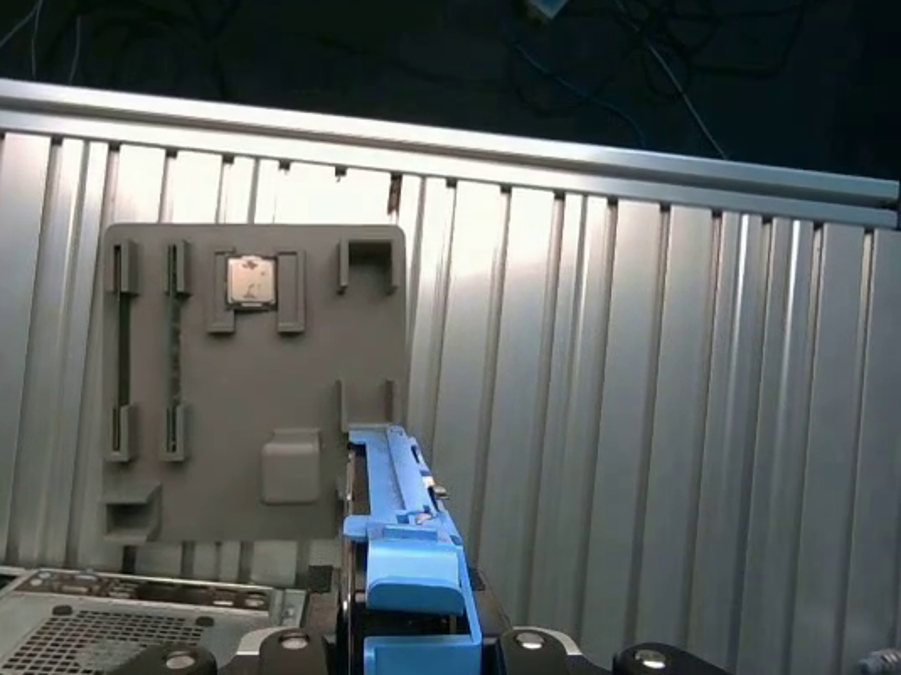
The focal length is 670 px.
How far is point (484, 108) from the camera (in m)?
1.331
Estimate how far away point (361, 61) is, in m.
1.312
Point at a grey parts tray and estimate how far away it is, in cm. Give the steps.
Pixel: (255, 337)
Endpoints: (255, 226), (255, 539)
Size in the image = 539 − 226 = 313 px
Real size ≈ 21.5 cm
Depth = focal length × real size / size in the image = 670 × 21.5 / 313 = 46.0 cm
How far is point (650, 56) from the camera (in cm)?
134.9
